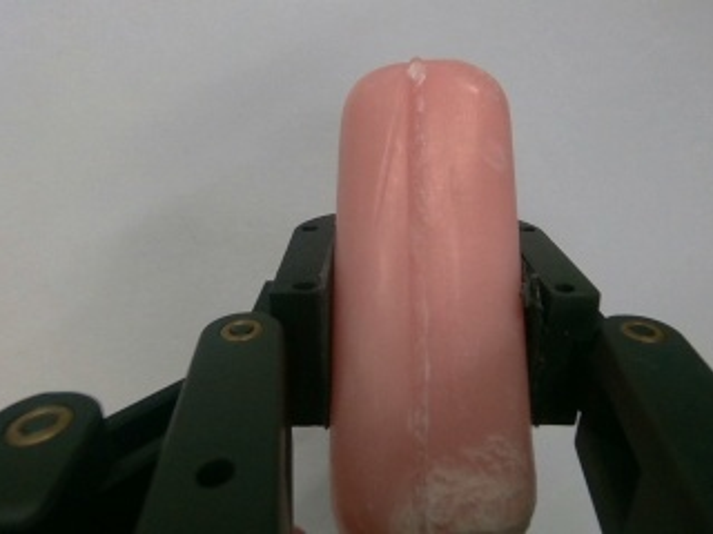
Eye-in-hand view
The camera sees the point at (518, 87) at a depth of 19.8 centimeters.
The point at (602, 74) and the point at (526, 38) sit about 3.6 centimeters from each other.
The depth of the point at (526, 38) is 20.6 centimeters.
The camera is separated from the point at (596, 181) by 18.6 centimeters.
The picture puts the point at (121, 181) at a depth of 18.0 centimeters.
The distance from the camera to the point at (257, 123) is 19.0 centimeters.
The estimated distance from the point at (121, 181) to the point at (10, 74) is 6.5 centimeters.
